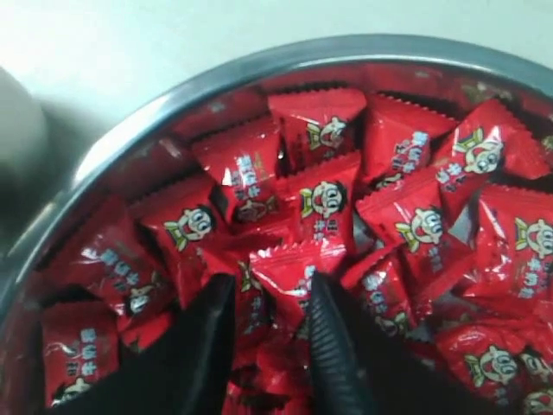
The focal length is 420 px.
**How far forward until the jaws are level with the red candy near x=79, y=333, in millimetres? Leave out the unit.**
8

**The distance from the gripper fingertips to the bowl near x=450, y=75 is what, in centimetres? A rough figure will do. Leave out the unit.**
8

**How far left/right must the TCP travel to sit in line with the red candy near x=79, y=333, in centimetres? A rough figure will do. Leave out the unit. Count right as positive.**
-6

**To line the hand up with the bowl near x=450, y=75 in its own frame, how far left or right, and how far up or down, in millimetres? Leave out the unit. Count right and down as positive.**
[52, -59]

